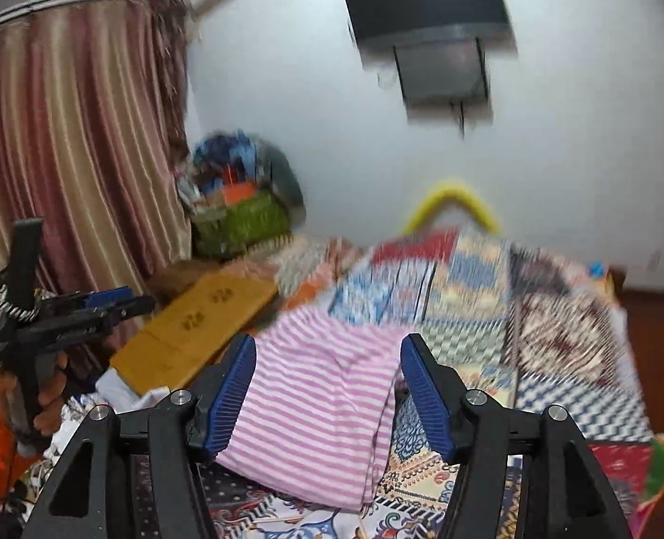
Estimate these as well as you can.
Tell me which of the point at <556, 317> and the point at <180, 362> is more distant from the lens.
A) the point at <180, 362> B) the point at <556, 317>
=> A)
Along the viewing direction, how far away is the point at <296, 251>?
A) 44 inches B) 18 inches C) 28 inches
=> A)
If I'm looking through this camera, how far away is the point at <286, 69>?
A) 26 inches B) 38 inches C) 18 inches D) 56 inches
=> D)
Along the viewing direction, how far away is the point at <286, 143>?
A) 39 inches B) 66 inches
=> B)
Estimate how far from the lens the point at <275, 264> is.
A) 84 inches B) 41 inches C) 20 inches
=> B)
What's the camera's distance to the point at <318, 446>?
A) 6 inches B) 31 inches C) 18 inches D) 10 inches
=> D)
